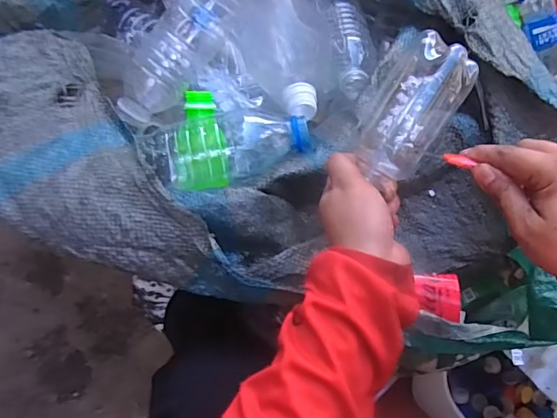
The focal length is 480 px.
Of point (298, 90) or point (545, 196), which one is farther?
point (298, 90)

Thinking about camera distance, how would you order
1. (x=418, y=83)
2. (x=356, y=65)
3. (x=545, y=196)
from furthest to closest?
(x=356, y=65) > (x=418, y=83) > (x=545, y=196)

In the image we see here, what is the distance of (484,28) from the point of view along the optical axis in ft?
1.459

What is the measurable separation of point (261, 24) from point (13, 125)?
24.9 centimetres

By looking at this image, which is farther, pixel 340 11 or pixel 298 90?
pixel 340 11

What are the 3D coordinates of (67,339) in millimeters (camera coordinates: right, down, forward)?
(-334, 215, 843)

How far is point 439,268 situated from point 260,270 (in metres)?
0.198

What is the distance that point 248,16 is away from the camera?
0.518 m

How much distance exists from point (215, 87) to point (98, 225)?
0.660 ft

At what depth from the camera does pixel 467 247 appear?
49.0cm

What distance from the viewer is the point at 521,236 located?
0.284 metres

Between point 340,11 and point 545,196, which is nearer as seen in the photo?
point 545,196

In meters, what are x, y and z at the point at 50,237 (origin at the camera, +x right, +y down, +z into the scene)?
(-0.176, 0.024, 0.415)

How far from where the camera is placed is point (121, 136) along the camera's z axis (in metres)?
0.436

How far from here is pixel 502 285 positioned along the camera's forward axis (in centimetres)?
53.0

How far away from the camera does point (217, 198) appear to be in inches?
16.42

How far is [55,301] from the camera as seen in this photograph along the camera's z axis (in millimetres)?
866

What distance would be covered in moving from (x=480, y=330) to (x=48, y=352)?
0.702m

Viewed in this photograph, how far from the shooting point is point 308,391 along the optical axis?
285 mm

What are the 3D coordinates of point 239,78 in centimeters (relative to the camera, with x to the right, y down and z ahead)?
(-3.7, -13.8, 53.3)

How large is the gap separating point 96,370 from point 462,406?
2.008 feet

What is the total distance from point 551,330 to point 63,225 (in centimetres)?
41.5

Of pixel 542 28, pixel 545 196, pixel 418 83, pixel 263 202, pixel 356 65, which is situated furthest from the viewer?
pixel 542 28
